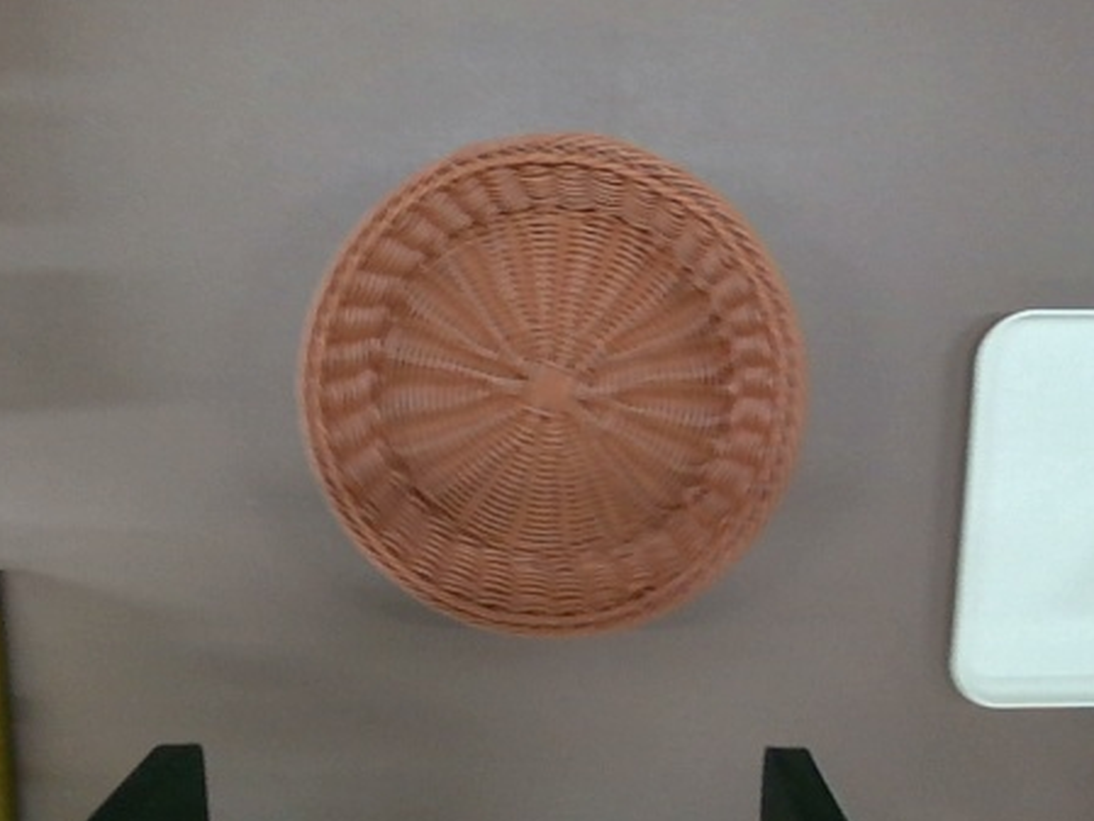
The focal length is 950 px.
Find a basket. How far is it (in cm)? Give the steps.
Position in the image: (551, 359)
Edge pixels: (300, 384), (802, 384)
Span in pixels = 802 − 300 = 502 px
Physical span ≈ 29.0 cm
Distance from the camera = focal length × physical span / span in pixels = 950 × 29.0 / 502 = 54.9 cm
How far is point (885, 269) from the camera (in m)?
0.591
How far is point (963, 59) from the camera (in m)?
0.567
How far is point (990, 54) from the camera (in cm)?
56.7
